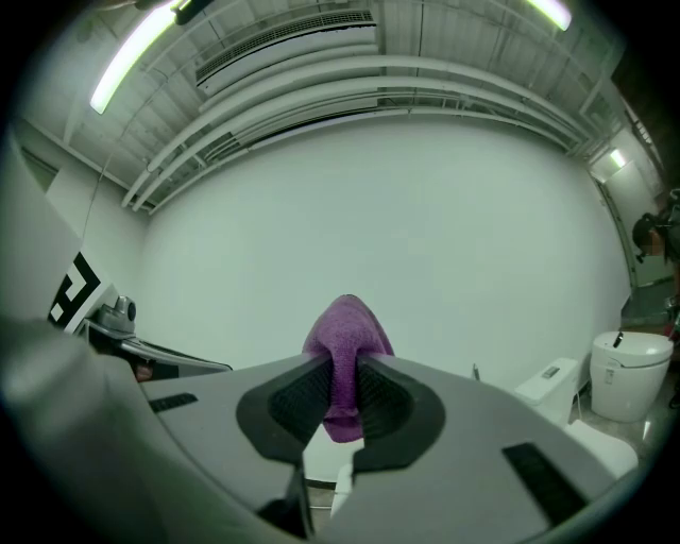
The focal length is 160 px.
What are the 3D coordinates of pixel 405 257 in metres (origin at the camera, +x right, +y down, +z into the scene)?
(0.280, -0.066, 0.682)

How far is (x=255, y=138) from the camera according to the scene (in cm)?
108.5

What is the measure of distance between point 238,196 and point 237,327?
3.099 ft

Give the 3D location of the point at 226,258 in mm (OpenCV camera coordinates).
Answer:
(-770, -92, 936)

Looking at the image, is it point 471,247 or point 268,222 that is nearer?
point 471,247

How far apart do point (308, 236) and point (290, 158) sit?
2.180 feet

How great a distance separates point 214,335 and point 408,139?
1.78m

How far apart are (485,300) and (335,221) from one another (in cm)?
79.7

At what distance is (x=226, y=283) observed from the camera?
900mm

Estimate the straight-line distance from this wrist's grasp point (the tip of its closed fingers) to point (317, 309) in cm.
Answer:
65.1

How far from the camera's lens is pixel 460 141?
0.70 metres

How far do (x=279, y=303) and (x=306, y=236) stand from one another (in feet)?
1.23

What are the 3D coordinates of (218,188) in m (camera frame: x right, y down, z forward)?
(-1.105, -0.750, 1.124)

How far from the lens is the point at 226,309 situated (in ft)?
2.85

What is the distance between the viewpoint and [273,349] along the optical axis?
753 millimetres

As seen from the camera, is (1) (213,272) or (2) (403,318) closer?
(2) (403,318)

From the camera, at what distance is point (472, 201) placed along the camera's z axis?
638mm

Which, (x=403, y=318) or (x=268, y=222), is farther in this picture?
(x=268, y=222)

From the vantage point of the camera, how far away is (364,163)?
0.82 metres

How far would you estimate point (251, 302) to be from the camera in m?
0.83

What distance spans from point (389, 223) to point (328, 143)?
73.9 cm

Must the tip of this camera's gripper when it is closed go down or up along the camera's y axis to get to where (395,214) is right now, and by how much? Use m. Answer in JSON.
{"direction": "up", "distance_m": 0.335}

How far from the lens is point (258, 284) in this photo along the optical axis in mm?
838

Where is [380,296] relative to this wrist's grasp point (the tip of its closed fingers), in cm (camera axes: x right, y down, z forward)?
(17.5, 5.3, 57.2)

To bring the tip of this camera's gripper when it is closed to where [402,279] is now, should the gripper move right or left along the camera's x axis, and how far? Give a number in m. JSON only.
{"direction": "right", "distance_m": 0.267}
